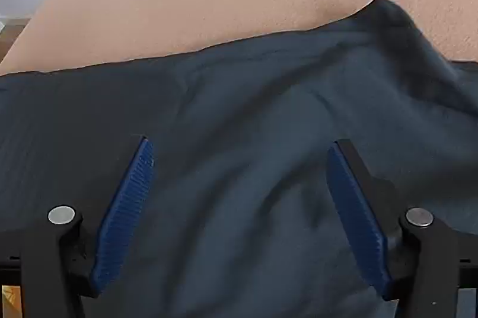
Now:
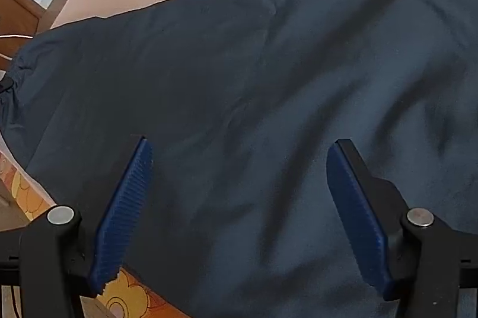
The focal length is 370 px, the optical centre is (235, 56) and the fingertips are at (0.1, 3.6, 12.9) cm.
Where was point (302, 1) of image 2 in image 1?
[210, 82]
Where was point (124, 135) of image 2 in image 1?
[57, 187]
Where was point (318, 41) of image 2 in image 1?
[218, 122]
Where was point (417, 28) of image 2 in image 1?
[304, 118]
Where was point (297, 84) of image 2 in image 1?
[198, 159]
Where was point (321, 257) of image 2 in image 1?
[211, 305]
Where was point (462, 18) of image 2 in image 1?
[346, 111]
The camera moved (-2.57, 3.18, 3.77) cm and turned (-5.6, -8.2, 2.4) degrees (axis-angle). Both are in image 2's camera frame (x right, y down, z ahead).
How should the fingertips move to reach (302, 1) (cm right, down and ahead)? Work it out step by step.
Match in image 1: (210, 82)
Lens distortion: small
With the camera's turn undone = (210, 82) rotated by (5.6, 8.2, -2.4) degrees = (263, 46)
Shift in y = 46 - 1 = 45 px
Pixels from centre = 46 - 56 = -10 px
Depth = (focal length × move down - pixels from centre × move ahead) / shift = (370 × 3.18 - (-10) × 3.77) / 45 = (1176.6 - (-37.7)) / 45 = 1214.3 / 45 = 27.0 cm
Right of the camera = (x - centre x) × depth / focal length = (302 - 235) × 27.0 / 370 = 4.9 cm
Down from the camera = (y - centre y) × depth / focal length = (1 - 56) × 27.0 / 370 = -4.0 cm
From the fingertips = (right, down, depth) - fingertips = (4.9, -4.0, 27.0) - (0.1, 3.6, 12.9) = (4.8, -7.6, 14.1) cm
Between the fingers? no
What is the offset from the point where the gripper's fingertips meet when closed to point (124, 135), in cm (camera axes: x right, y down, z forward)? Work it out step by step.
Match in image 1: (57, 187)
Lens distortion: too large to triangulate
Estimated depth ≈ 30.0 cm
Right of the camera ≈ -9.5 cm
Down from the camera ≈ 6.8 cm
From the fingertips = (right, down, depth) - fingertips = (-9.5, 6.8, 30.0) - (0.1, 3.6, 12.9) = (-9.6, 3.2, 17.1) cm
Between the fingers? no
